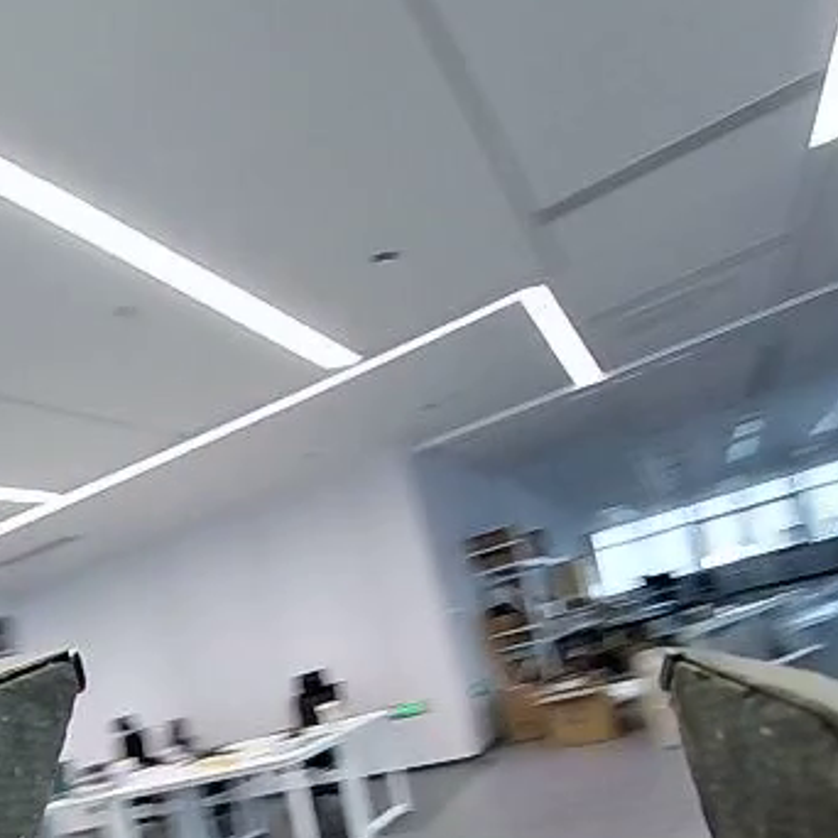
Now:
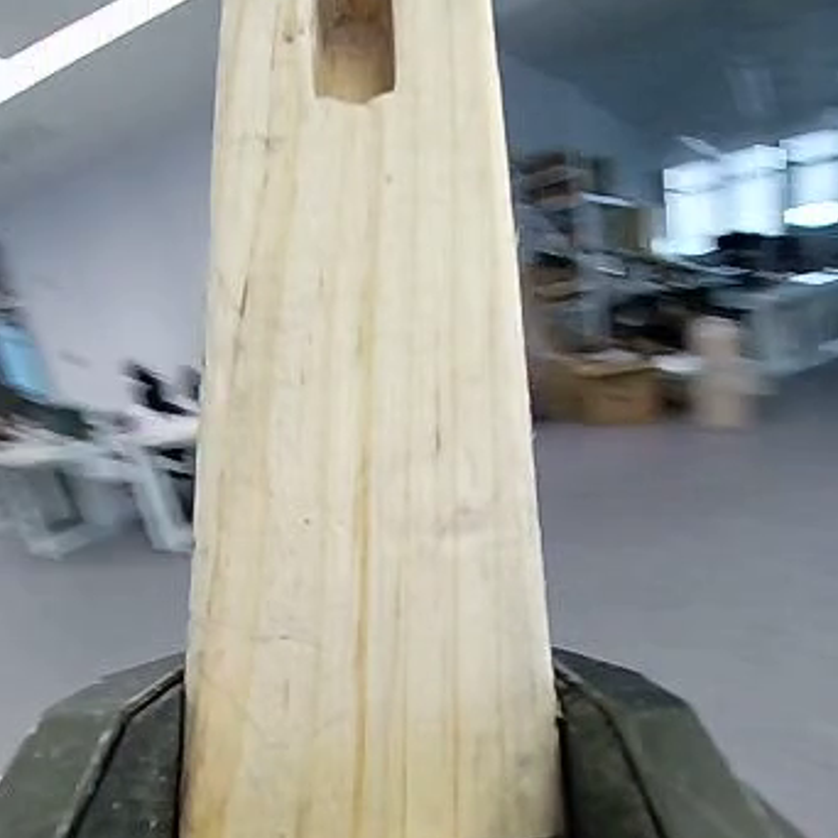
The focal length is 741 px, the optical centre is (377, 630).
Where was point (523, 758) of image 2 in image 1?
out of view
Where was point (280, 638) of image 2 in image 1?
out of view
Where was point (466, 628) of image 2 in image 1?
out of view
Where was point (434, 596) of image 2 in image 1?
out of view
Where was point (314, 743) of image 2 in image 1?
out of view
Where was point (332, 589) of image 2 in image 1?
out of view
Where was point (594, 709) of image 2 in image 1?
on the gripper
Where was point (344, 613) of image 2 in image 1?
out of view
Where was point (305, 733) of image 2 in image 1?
out of view
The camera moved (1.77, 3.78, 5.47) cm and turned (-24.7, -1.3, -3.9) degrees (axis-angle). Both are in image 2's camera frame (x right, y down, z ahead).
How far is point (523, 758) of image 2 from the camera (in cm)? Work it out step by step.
Same point in image 1: out of view, so can't triangulate
Depth: about 7.9 cm
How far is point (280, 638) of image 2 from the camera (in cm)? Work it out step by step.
Same point in image 1: out of view, so can't triangulate
Depth: about 8.2 cm
